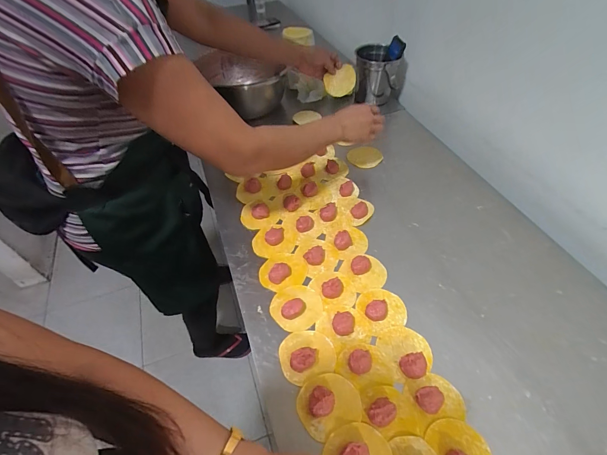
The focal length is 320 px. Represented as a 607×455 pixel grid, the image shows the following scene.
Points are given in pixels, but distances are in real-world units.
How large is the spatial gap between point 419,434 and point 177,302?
614 millimetres

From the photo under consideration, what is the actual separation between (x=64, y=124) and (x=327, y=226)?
1.535ft

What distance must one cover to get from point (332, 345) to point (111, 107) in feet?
1.58

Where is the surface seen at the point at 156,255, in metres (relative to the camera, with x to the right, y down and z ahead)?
(-0.310, 0.060, 0.673)

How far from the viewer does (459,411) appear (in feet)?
1.42

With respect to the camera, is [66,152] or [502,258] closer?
[66,152]

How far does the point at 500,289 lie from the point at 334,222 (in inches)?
12.47

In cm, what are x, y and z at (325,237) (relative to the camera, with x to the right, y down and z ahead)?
(4.3, 2.0, 63.6)

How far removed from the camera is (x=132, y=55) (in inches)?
15.12

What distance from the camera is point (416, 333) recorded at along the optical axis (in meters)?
0.50

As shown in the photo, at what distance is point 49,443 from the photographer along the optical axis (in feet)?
0.56

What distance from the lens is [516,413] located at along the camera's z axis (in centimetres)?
42.7

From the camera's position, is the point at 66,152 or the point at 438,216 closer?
the point at 66,152

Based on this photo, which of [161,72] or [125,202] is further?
[125,202]

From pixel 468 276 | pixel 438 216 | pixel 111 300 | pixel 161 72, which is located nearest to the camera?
pixel 161 72

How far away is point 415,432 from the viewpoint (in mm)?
419

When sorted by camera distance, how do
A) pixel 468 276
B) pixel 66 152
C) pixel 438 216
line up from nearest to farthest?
pixel 66 152, pixel 468 276, pixel 438 216

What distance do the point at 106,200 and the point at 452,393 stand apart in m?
0.63

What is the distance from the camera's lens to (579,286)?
56.6 centimetres

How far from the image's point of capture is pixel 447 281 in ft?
1.85

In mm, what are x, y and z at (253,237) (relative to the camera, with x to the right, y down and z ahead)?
(-97, 20, 624)

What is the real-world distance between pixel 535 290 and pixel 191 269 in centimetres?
67.6

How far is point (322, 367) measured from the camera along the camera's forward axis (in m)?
0.47
